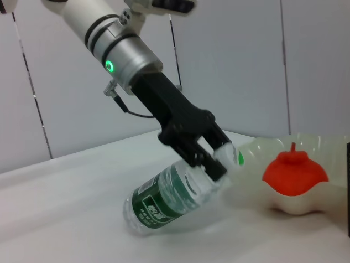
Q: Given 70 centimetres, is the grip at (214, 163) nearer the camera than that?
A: Yes
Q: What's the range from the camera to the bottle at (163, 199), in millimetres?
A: 396 millimetres
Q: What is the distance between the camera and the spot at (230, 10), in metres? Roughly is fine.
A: 0.77 metres
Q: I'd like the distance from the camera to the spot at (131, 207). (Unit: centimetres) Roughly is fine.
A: 44 centimetres
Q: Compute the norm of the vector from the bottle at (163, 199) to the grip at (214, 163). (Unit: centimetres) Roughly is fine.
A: 8 centimetres
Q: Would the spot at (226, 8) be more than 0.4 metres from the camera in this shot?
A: Yes
